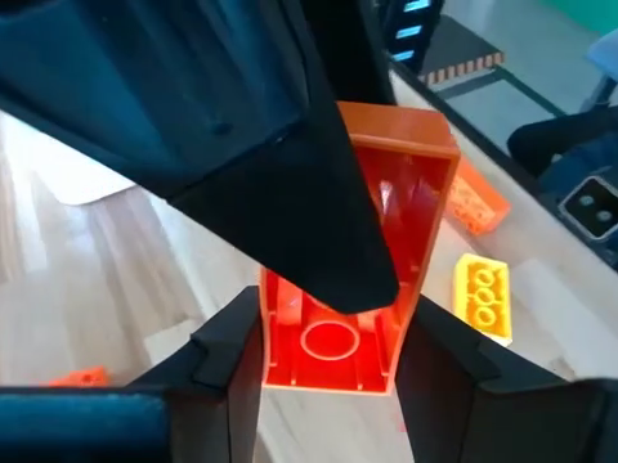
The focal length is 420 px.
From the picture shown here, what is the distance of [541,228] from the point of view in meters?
0.379

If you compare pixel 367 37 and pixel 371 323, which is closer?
pixel 367 37

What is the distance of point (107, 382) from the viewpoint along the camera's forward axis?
0.254 m

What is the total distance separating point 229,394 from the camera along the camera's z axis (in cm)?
6.0

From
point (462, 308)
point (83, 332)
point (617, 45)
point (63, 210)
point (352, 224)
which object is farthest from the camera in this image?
point (617, 45)

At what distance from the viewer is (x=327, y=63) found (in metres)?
0.083

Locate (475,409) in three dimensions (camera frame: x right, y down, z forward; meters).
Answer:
(0.025, 0.027, 0.063)

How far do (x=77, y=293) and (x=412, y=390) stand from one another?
0.926ft

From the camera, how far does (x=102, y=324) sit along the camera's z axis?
282 mm

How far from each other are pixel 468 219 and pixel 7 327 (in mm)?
365

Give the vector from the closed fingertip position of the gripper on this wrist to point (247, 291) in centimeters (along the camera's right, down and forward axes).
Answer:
(-1.9, -0.6, -1.1)

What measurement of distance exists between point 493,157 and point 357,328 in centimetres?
38.7

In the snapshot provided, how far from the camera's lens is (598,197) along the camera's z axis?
0.362 meters

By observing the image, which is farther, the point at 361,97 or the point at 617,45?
the point at 617,45

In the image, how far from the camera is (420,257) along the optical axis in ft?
0.266

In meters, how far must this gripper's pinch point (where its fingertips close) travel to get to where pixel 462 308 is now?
0.225

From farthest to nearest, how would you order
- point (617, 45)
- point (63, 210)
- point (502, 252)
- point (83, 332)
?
point (617, 45) > point (502, 252) > point (63, 210) > point (83, 332)

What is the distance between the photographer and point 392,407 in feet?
0.893

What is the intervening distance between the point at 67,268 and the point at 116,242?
4.0 cm

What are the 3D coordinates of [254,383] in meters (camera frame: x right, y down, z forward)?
(-0.011, 0.031, 0.083)

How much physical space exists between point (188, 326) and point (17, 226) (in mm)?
168

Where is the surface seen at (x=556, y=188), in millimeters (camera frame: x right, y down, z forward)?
(233, -41, 402)

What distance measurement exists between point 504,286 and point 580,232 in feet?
0.403

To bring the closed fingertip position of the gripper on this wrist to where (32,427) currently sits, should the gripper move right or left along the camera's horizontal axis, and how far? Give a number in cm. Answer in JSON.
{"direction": "left", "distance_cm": 2.8}

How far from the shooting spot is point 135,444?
0.035 metres

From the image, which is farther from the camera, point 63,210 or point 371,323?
point 63,210

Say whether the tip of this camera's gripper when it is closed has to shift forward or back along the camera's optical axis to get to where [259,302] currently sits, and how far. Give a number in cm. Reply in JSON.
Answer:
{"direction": "back", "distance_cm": 1.8}
